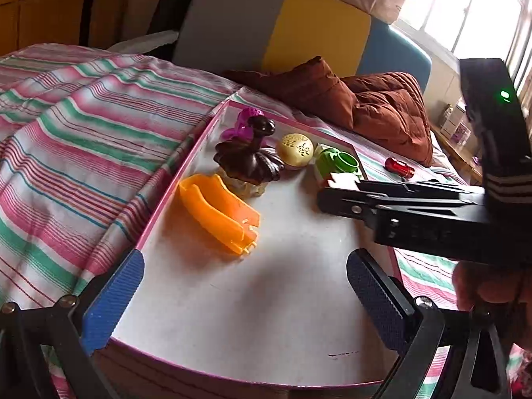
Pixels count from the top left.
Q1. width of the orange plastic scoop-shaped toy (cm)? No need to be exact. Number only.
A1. 3

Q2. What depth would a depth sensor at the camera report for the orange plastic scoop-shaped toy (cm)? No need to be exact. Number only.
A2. 16

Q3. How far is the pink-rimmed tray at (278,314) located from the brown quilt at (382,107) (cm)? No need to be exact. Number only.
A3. 49

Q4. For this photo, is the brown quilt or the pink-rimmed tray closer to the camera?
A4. pink-rimmed tray

